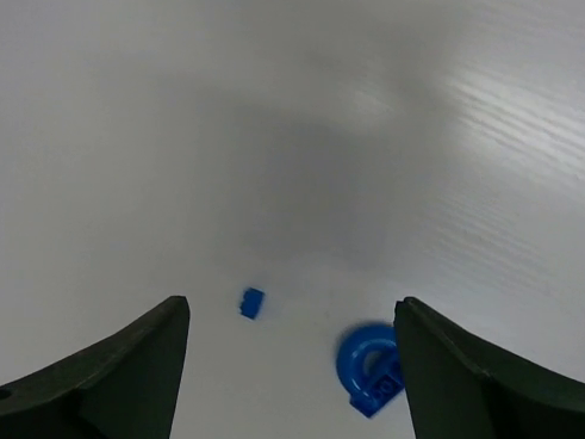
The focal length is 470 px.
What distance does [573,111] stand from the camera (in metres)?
0.213

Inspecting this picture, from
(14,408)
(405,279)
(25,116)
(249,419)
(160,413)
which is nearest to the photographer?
(14,408)

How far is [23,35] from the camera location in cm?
26.5

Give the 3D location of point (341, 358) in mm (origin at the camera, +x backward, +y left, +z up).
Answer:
(-269, -28, -81)

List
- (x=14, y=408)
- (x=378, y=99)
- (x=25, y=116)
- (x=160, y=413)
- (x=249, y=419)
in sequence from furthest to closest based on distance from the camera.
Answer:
(x=249, y=419) → (x=25, y=116) → (x=378, y=99) → (x=160, y=413) → (x=14, y=408)

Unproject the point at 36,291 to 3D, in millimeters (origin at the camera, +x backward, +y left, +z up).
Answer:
(-317, 174, -49)

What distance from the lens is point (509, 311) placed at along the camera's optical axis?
246mm

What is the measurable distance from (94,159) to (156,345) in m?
0.196

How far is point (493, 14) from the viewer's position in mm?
210

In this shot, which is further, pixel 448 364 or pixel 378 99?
pixel 378 99

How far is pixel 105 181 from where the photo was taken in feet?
0.918

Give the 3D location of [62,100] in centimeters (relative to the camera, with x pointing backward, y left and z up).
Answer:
(-27.1, 13.2, 6.8)

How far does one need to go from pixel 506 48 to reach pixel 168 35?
6.53 inches

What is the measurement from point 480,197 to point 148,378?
186mm

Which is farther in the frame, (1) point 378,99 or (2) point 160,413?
(1) point 378,99

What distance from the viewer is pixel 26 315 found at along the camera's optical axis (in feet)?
1.068

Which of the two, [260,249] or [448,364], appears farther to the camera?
[260,249]

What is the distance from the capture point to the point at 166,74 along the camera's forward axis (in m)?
0.253

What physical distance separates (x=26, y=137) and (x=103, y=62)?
0.234 ft

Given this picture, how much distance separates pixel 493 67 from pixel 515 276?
10.5 cm

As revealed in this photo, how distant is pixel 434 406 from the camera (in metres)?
0.106

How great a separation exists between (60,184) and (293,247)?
149 millimetres

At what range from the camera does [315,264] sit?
10.40 inches
